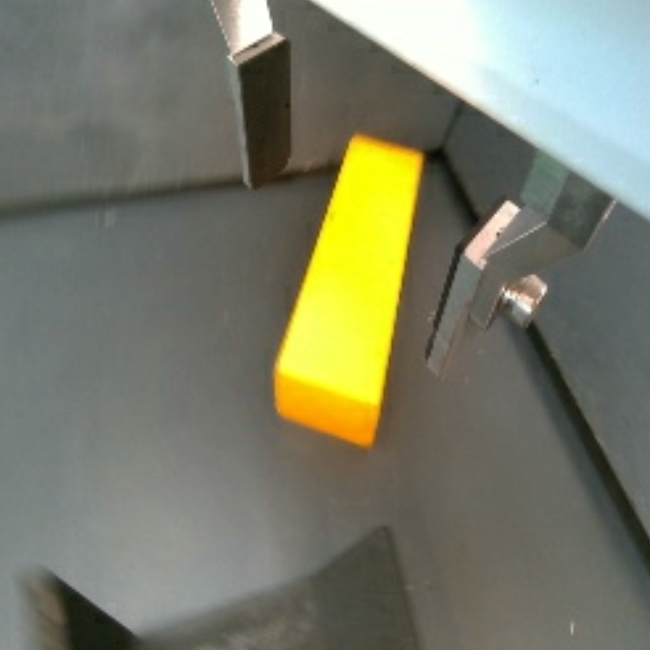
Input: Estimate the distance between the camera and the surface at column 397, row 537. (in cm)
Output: ~18.8 cm.
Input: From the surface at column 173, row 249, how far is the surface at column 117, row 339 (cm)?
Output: ~5.8 cm.
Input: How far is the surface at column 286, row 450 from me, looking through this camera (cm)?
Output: ~20.5 cm.
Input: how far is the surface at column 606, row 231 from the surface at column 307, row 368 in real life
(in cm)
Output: ~17.4 cm.
